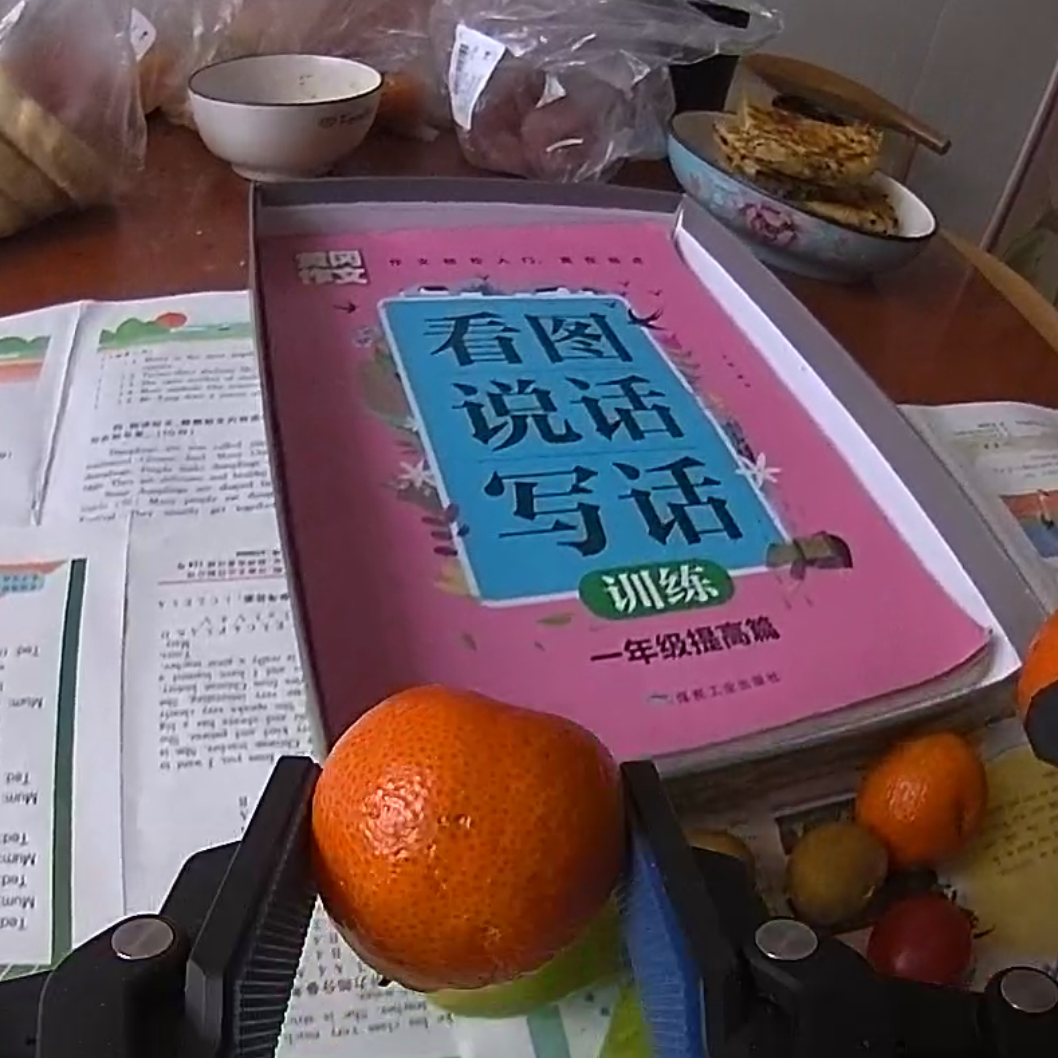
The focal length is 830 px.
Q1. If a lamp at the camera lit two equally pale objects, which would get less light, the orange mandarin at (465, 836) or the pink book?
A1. the pink book

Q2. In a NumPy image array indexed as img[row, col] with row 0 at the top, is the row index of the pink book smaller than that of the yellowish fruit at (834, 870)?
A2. yes

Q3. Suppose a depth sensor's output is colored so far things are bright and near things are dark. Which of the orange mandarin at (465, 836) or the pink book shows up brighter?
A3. the pink book

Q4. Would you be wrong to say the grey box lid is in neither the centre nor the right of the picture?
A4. yes

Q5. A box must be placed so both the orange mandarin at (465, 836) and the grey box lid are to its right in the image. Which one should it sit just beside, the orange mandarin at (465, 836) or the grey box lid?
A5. the orange mandarin

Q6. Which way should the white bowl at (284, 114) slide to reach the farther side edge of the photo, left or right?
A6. right

